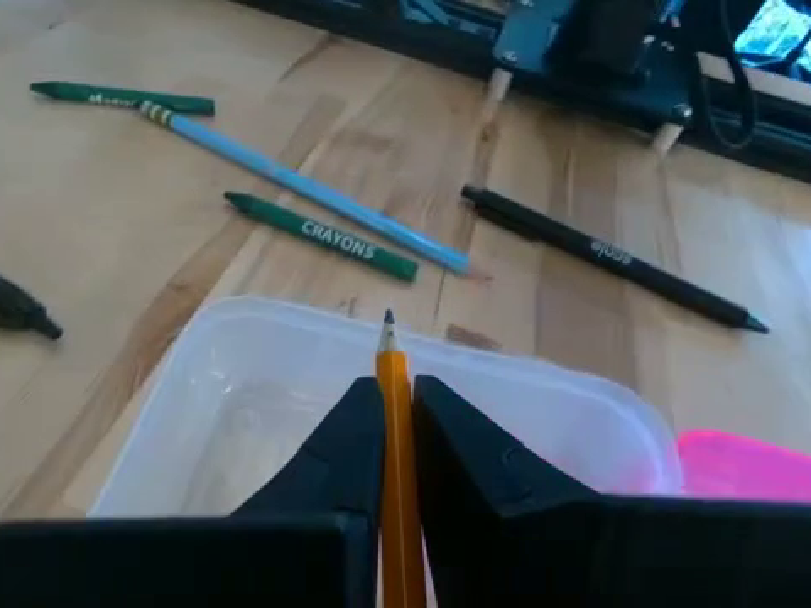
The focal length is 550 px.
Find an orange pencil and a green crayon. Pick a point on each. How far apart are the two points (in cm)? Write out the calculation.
Orange pencil: pixel (402, 546), depth ≈ 8.4 cm
Green crayon: pixel (301, 227), depth ≈ 22.7 cm
Gap across the image ≈ 7.4 cm
Depth gap = 22.7 - 8.4 = 14.3 cm
Total distance = √(gap across the image² + depth gap²) = √(7.4² + 14.3²) = 16.1 cm
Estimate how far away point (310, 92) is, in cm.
30.9
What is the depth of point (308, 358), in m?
0.160
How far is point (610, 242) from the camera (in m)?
0.262
